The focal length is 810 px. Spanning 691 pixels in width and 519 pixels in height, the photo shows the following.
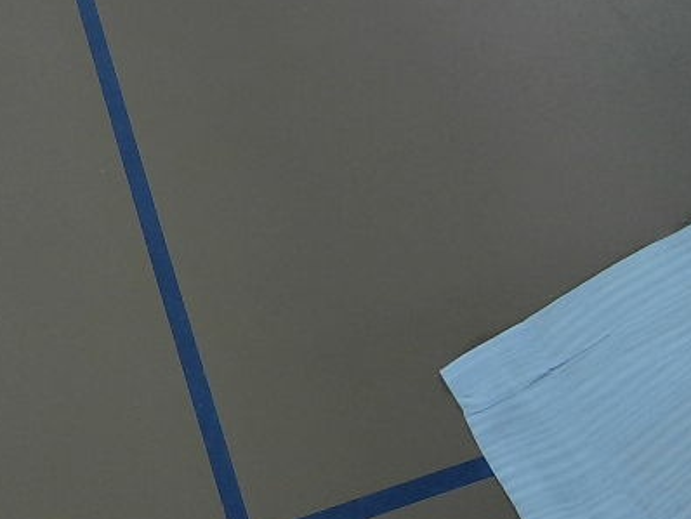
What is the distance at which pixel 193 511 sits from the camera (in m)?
0.376

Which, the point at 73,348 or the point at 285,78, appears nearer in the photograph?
the point at 73,348

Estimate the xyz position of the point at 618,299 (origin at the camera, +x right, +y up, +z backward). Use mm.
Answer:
(133, -19, -412)

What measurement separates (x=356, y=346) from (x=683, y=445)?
15.6cm

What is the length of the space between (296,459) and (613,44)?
0.915ft

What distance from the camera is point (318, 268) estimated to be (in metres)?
0.411

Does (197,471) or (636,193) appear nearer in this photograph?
(197,471)

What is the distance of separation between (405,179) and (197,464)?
17.8cm

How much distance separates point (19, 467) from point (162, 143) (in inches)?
7.08

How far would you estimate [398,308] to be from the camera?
407 millimetres

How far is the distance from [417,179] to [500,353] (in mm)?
98

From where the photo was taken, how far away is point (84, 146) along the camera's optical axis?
1.393 ft

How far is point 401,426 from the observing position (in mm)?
391

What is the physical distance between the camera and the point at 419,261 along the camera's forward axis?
41.4 cm

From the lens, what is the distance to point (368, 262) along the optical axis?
41.3 centimetres

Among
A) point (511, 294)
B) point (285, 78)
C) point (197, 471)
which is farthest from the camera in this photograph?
point (285, 78)

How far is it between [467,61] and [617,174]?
98mm

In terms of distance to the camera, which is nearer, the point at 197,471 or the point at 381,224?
the point at 197,471

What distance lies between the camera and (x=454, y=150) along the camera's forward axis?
43.2 cm

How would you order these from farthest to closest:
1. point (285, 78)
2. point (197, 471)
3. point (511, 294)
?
point (285, 78) > point (511, 294) > point (197, 471)

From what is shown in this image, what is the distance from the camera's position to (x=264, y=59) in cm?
44.3

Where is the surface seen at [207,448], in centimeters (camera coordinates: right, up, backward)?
(-6.6, -9.1, -38.4)

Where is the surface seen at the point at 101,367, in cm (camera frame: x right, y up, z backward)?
(-12.1, -5.4, -39.2)
